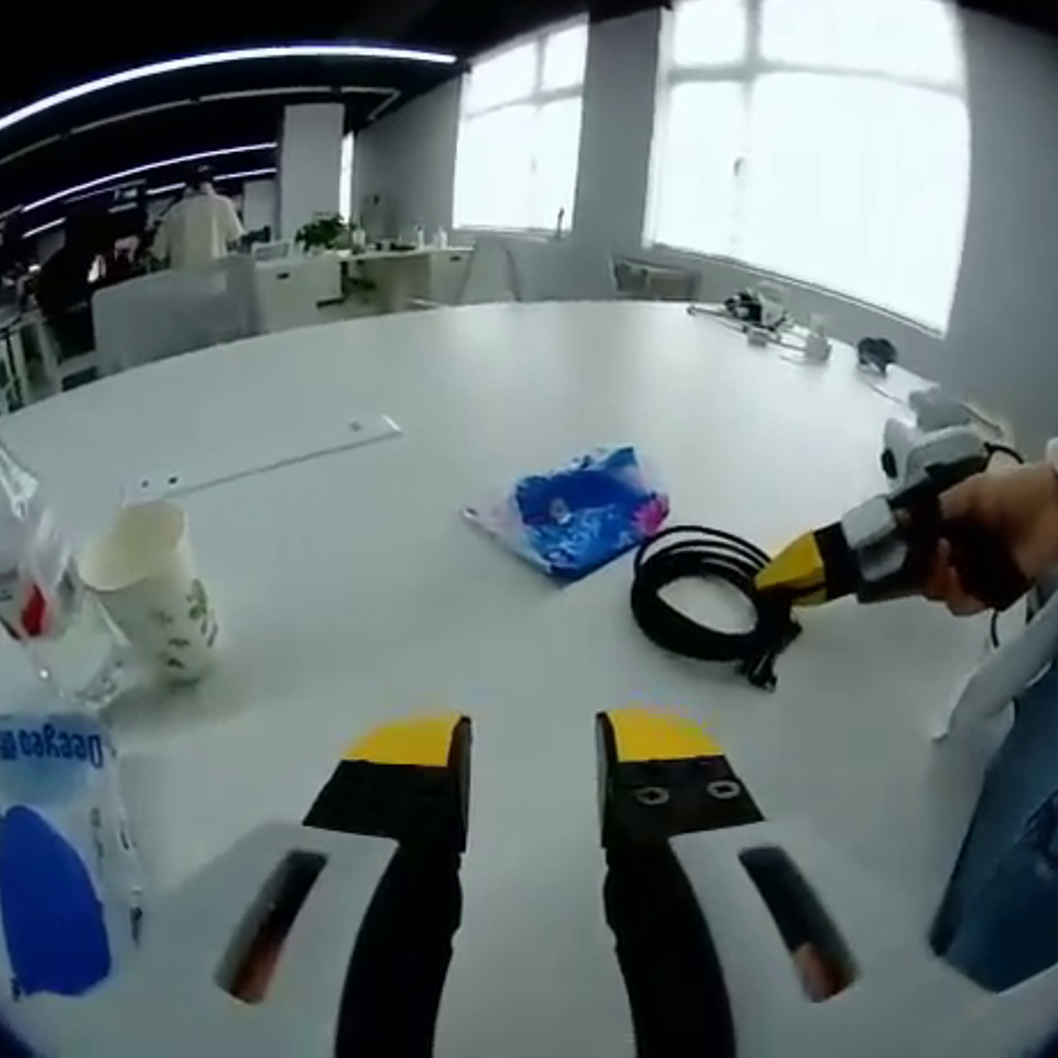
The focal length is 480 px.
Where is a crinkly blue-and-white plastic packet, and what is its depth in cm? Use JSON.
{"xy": [572, 517], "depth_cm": 34.8}
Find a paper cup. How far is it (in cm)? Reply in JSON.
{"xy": [138, 570], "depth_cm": 16.2}
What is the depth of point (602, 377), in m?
0.67
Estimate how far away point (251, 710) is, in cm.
19.8
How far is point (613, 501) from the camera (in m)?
0.37
